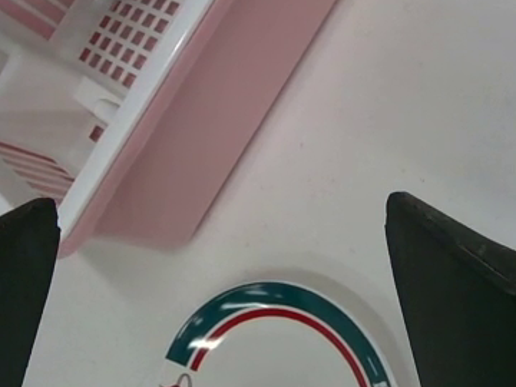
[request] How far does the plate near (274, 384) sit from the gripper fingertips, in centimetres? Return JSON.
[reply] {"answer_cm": 26.7}
